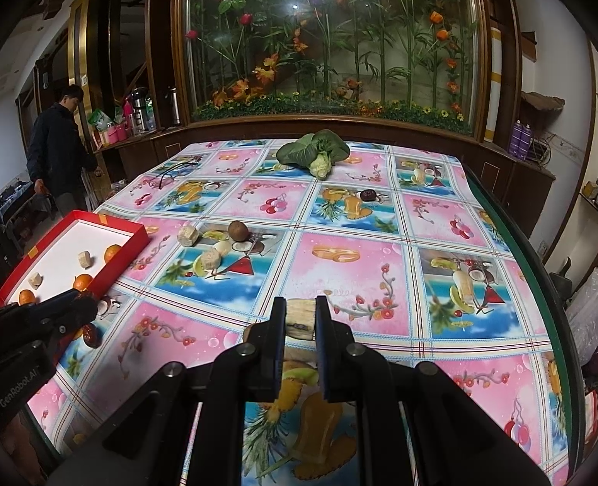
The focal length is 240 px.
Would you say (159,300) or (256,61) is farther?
(256,61)

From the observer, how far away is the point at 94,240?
11.35 inches

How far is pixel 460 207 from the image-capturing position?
35.0cm

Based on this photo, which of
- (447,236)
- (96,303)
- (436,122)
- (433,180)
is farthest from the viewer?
(436,122)

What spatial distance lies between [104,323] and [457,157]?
58.99 inches

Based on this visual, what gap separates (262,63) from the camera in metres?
1.030

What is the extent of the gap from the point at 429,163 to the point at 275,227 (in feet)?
1.273

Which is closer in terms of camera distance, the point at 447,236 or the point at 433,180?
the point at 447,236

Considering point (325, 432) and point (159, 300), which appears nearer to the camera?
point (325, 432)

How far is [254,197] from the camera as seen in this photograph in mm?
379

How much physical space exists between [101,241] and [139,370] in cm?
25.5

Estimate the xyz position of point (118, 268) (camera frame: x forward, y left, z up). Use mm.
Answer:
(237, 228, -32)

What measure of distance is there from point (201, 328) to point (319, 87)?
132.2cm

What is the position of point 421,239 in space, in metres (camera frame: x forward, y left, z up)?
(0.281, -0.160, 0.005)

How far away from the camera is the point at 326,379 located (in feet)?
0.222

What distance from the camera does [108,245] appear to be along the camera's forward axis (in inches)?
10.99

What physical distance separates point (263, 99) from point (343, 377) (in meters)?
1.433

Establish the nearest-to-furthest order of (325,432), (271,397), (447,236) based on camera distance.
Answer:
(271,397), (325,432), (447,236)

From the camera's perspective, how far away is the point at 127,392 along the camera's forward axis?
0.131m

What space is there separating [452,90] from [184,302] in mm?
1510

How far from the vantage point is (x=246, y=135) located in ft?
4.099

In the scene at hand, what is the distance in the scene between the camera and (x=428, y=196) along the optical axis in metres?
0.380

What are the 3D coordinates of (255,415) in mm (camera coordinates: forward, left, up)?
(133, 30, -121)
